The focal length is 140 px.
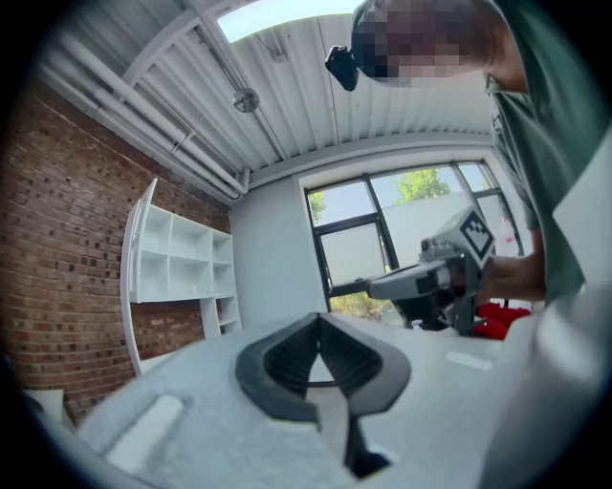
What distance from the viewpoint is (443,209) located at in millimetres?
1721

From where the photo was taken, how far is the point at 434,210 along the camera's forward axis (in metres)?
1.749

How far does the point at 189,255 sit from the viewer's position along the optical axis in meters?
1.163

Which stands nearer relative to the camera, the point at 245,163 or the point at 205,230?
the point at 205,230

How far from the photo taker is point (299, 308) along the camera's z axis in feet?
4.954

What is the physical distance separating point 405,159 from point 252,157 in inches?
84.78

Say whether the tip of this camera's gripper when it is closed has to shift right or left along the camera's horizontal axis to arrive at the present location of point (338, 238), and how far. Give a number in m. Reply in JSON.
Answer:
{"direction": "right", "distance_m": 0.342}

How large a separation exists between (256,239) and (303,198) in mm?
814

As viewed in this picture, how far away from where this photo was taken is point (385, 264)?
178.2 cm

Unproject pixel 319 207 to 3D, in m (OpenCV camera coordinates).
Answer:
(0.107, -0.523, 2.075)

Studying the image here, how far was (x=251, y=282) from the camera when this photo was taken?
5.540ft

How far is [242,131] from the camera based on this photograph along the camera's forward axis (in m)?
1.284

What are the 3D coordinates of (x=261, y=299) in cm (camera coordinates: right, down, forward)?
(-61.0, 67.3, 161.6)

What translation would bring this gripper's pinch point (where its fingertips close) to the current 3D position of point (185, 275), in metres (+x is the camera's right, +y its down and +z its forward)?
(-1.177, 0.244, 0.963)

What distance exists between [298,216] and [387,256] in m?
1.219

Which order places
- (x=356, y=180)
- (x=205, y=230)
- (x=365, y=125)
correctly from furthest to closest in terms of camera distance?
(x=356, y=180), (x=365, y=125), (x=205, y=230)

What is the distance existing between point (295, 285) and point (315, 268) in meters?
0.292

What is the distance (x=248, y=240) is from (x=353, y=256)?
4.646 ft

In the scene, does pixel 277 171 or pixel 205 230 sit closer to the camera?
pixel 205 230

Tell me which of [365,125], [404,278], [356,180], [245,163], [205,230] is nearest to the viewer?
[404,278]

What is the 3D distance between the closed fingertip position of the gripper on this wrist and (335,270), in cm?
184.0

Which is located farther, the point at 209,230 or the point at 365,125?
the point at 365,125

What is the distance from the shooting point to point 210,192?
5.325 ft

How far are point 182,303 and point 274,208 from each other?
4.878 feet

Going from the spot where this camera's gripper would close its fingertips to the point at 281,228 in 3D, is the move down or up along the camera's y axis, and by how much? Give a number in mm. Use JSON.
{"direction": "up", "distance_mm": 236}

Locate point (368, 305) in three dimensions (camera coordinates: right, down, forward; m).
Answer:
(0.740, 0.819, 1.760)

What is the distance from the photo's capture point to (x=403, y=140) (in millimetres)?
1559
